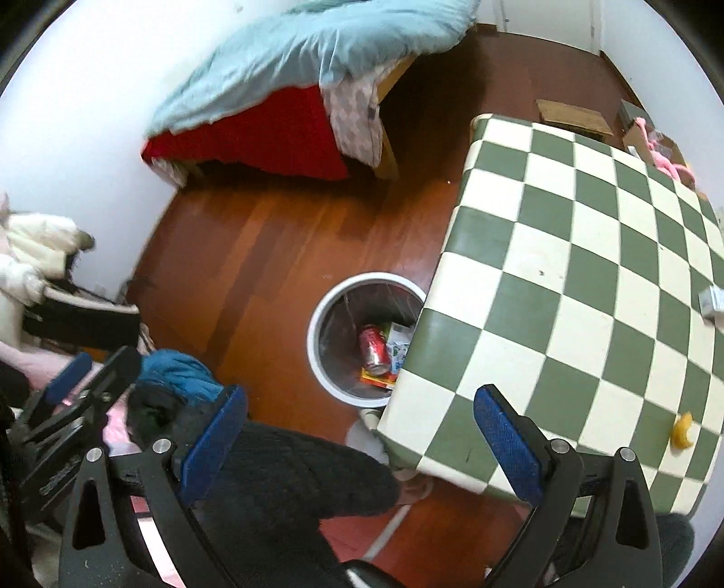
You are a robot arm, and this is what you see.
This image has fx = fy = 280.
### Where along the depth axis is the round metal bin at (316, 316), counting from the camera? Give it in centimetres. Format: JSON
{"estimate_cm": 52.8}

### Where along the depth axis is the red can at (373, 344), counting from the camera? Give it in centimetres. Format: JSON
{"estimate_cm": 61.2}

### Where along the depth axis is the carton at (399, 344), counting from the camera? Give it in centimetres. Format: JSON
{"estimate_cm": 62.9}

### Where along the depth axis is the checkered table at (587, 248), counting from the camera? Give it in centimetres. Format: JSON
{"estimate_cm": 25.6}

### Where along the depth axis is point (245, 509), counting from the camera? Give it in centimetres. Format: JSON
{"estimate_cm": 25.1}

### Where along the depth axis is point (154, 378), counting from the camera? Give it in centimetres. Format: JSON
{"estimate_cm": 67.7}

